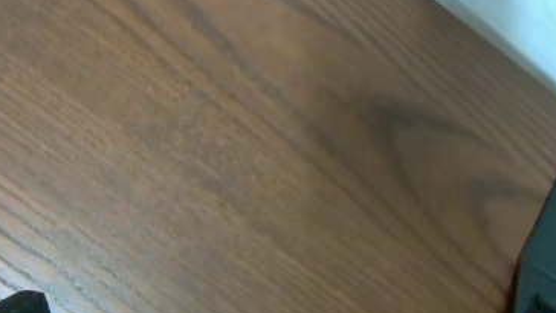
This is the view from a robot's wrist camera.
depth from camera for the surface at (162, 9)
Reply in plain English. Estimated at 32.8 centimeters.
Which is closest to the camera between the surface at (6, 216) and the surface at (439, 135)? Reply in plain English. The surface at (6, 216).
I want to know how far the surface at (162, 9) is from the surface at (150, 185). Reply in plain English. Just about 11.7 centimeters.
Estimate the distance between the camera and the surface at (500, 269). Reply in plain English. About 34.5 centimeters from the camera.
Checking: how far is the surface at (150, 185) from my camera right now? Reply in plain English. Approximately 31.2 centimeters.
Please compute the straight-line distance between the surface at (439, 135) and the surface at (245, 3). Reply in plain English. Estimated: 16.4 centimeters.
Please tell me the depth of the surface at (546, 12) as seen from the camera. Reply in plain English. Looks like 34.1 centimeters.
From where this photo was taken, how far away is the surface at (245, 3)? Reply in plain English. It's 33.8 centimeters away.
